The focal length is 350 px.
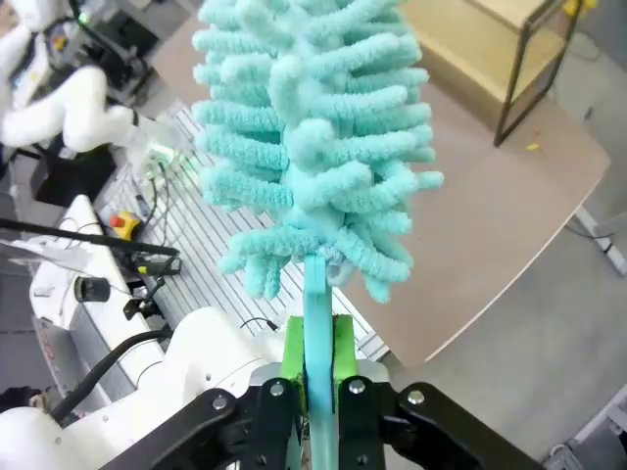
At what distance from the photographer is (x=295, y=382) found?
0.10 meters

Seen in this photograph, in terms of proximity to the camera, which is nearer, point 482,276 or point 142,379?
point 482,276

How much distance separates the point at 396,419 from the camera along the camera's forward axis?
91 millimetres

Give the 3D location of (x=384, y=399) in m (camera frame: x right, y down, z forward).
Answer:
(0.022, 0.047, 0.098)

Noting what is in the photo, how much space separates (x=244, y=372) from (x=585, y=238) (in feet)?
4.83

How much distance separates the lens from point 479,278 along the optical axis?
1.936 ft

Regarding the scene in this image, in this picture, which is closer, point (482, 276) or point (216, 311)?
point (216, 311)

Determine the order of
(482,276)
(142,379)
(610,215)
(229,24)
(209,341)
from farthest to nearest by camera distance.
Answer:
(610,215) → (142,379) → (482,276) → (209,341) → (229,24)

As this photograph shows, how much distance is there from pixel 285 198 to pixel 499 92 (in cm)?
50.5

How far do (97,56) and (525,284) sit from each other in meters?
3.01

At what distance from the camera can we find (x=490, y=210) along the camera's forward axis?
595 mm

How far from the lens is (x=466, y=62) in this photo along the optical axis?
18.89 inches

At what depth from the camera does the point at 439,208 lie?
63.1 centimetres

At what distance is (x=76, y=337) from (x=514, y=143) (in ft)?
4.57

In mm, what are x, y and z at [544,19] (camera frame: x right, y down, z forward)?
(258, -250, 274)

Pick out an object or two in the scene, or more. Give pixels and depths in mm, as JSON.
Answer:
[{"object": "turquoise fluffy duster", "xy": [313, 137], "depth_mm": 94}]

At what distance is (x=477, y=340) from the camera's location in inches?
52.16

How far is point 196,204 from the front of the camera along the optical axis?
1.01 meters
